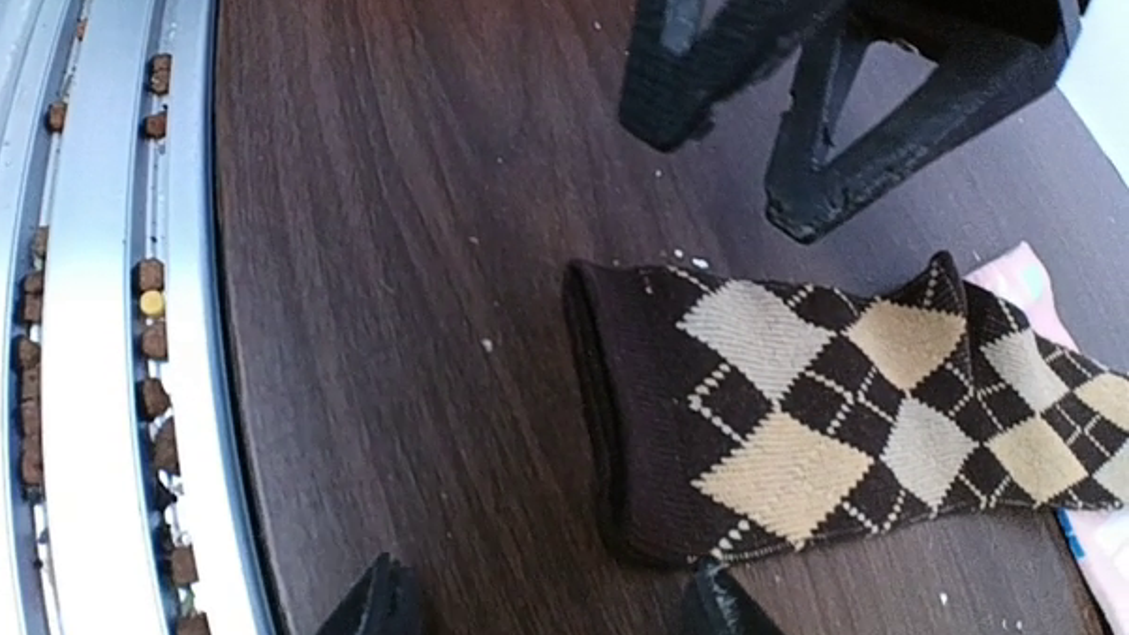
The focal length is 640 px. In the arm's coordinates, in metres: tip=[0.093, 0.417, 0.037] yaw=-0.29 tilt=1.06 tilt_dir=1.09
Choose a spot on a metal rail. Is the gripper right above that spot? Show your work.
Metal rail: at (96, 271)
Where the gripper would land: (503, 600)
Gap right in the picture ≈ -0.098 m
Gap up in the picture ≈ 0.058 m
Picture right, in the arm's axes = (cos(yaw), sin(yaw)) = (cos(-0.29), sin(-0.29)) = (0.958, -0.286)
Picture up, in the arm's axes = (-sin(yaw), cos(yaw)) = (0.286, 0.958)
Move = gap right × picture right + gap up × picture up = -0.098 × (0.958, -0.286) + 0.058 × (0.286, 0.958) = (-0.077, 0.084) m
Goal = tip + move = (0.093, 0.417) + (-0.077, 0.084) = (0.016, 0.501) m
Distance to move = √((-0.077)² + 0.084²) = 0.114 m
Lined up (within 0.02 m)? 0.114 ≥ 0.02, so no
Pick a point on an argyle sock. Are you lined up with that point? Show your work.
Argyle sock: at (829, 421)
Where the gripper would land: (503, 600)
Gap right in the picture ≈ 0.089 m
Gap up in the picture ≈ 0.042 m
Picture right, in the arm's axes = (cos(yaw), sin(yaw)) = (cos(-0.29), sin(-0.29)) = (0.958, -0.286)
Picture up, in the arm's axes = (-sin(yaw), cos(yaw)) = (0.286, 0.958)
Move = gap right × picture right + gap up × picture up = 0.089 × (0.958, -0.286) + 0.042 × (0.286, 0.958) = (0.097, 0.015) m
Goal = tip + move = (0.093, 0.417) + (0.097, 0.015) = (0.190, 0.432) m
Distance to move = √(0.097² + 0.015²) = 0.098 m
Lined up (within 0.02 m)? 0.098 ≥ 0.02, so no
